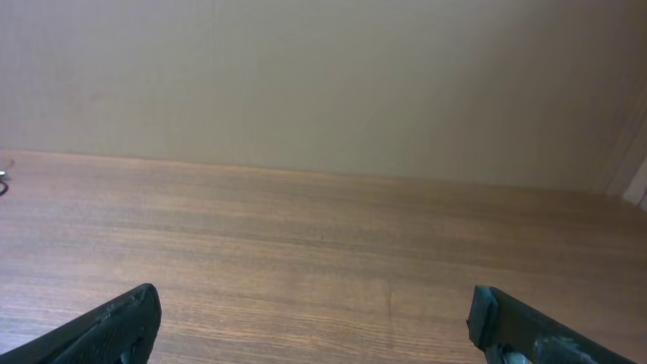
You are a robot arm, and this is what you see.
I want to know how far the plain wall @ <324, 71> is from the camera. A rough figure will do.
22 in.
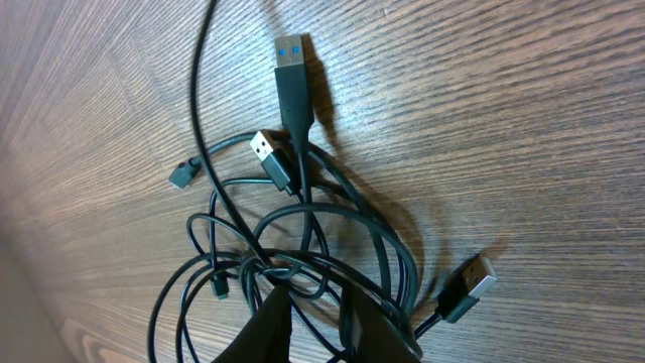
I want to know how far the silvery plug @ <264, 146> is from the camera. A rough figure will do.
6 in.
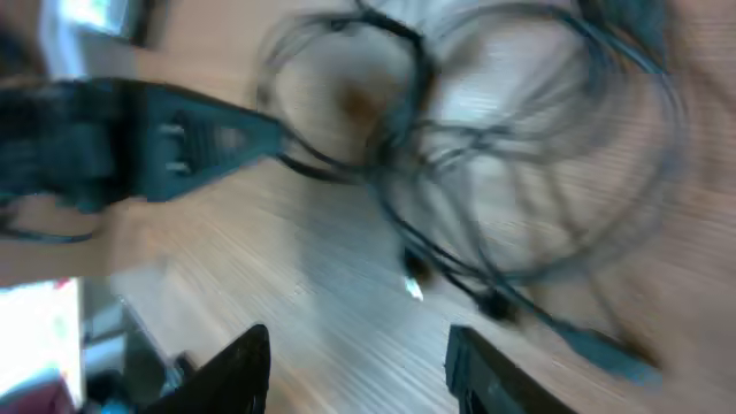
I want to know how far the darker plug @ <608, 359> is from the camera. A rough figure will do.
7 in.
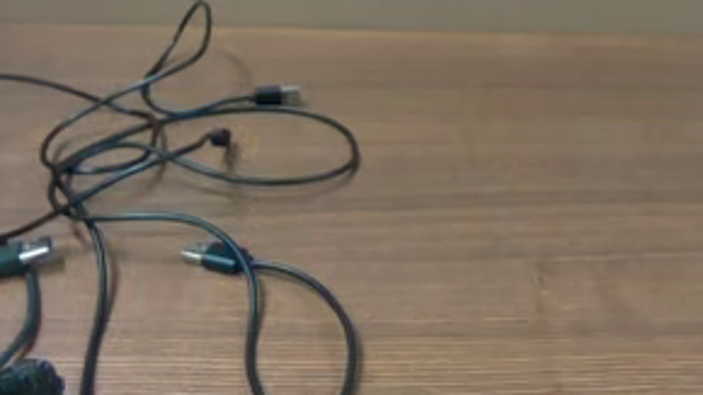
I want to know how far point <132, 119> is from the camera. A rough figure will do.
20 in.
